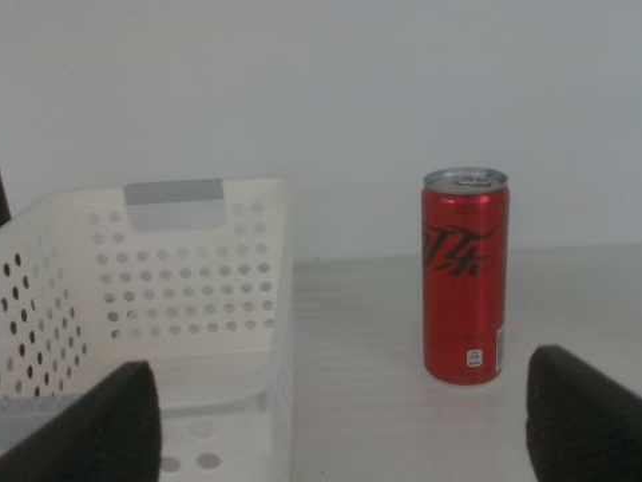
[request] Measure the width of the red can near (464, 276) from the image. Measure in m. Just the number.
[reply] 0.055
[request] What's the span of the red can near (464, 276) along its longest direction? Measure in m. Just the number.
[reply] 0.153
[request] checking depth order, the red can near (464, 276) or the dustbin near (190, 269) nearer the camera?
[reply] red can
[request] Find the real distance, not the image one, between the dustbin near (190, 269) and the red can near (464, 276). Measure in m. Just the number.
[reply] 0.208
